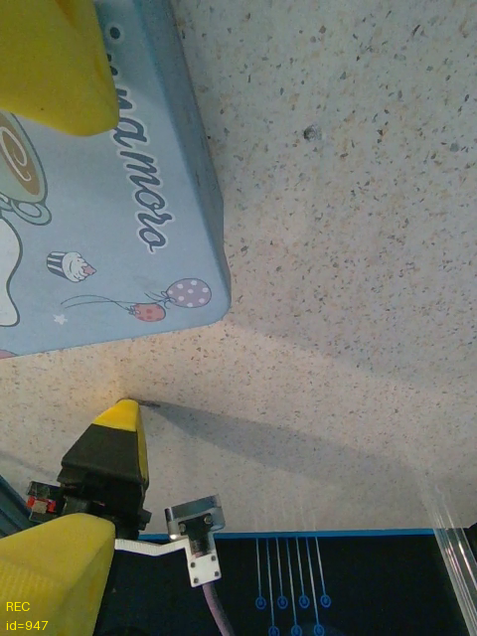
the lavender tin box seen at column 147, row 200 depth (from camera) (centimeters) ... 12
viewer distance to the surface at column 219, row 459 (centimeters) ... 44
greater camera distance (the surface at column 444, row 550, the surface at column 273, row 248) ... surface at column 444, row 550
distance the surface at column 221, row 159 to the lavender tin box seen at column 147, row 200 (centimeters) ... 8
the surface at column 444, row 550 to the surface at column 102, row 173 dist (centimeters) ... 87
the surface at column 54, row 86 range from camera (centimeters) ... 8
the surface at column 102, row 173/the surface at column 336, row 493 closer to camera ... surface at column 102, row 173
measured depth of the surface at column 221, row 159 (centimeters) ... 19
